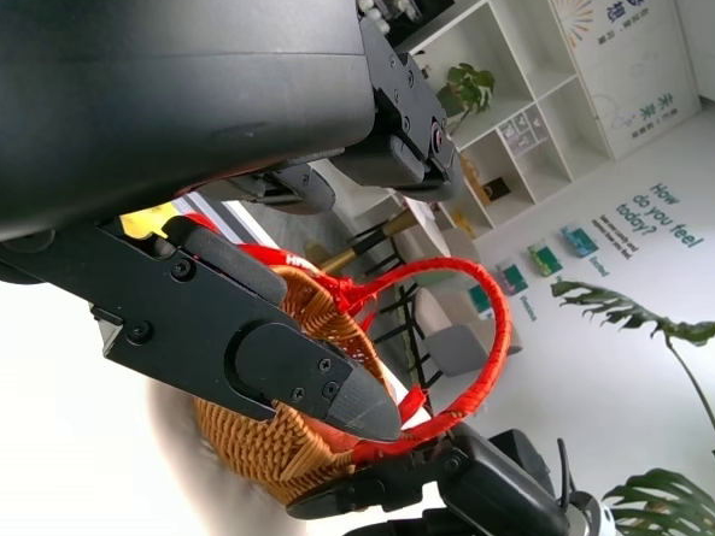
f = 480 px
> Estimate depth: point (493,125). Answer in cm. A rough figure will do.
roughly 357 cm
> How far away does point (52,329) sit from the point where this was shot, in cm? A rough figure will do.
roughly 28 cm
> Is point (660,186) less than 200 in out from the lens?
yes
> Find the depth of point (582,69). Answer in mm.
roughly 3221 mm
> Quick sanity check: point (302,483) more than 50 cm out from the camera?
no
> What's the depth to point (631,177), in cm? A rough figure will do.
roughly 340 cm
